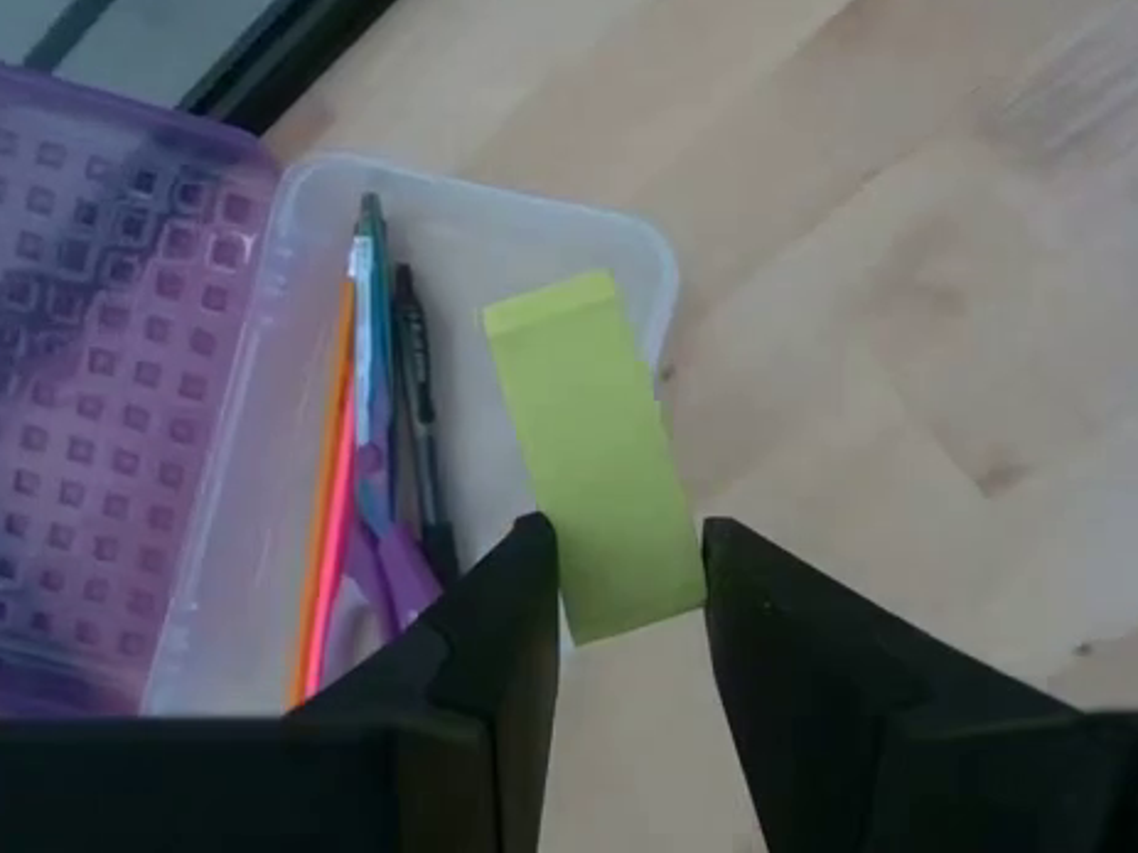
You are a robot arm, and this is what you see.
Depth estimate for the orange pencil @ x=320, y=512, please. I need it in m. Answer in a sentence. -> From the lens, the orange pencil @ x=320, y=512 is about 0.270 meters away.
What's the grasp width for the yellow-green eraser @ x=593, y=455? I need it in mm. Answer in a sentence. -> The real-world width of the yellow-green eraser @ x=593, y=455 is close to 19 millimeters.
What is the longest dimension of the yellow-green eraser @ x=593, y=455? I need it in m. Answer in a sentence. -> The length of the yellow-green eraser @ x=593, y=455 is about 0.048 meters.
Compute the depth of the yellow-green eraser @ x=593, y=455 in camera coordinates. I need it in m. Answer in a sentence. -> The yellow-green eraser @ x=593, y=455 is at a depth of 0.107 meters.
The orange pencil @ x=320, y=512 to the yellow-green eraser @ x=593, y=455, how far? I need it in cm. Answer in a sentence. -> A string stretched from the orange pencil @ x=320, y=512 to the yellow-green eraser @ x=593, y=455 would measure 18.6 centimeters.
